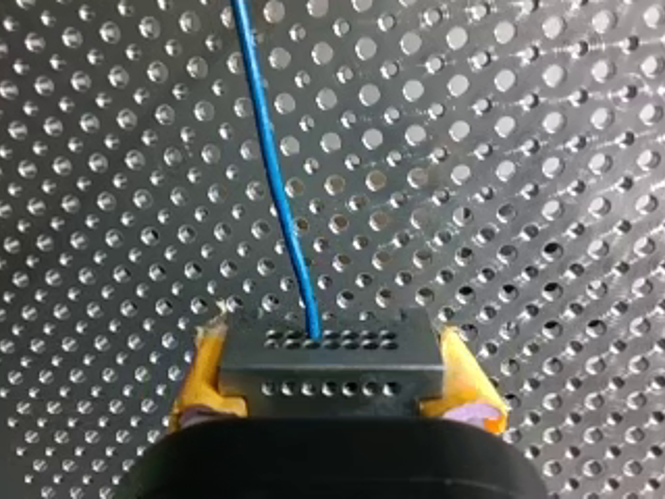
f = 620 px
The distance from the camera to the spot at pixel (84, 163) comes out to 319mm.
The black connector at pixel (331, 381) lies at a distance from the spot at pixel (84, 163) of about 252mm.
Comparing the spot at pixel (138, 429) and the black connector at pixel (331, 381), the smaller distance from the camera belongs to the black connector at pixel (331, 381).
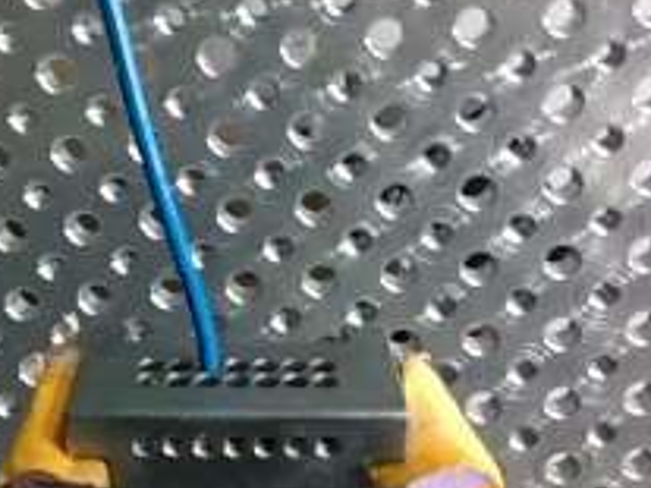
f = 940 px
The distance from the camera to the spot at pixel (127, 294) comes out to 247mm.
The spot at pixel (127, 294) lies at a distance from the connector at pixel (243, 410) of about 142mm.
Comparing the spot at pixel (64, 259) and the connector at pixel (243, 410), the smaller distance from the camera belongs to the connector at pixel (243, 410).
